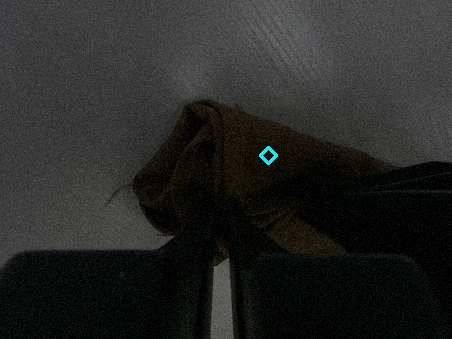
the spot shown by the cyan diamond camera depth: 13.6 cm
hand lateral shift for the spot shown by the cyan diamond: 2.4 cm to the right
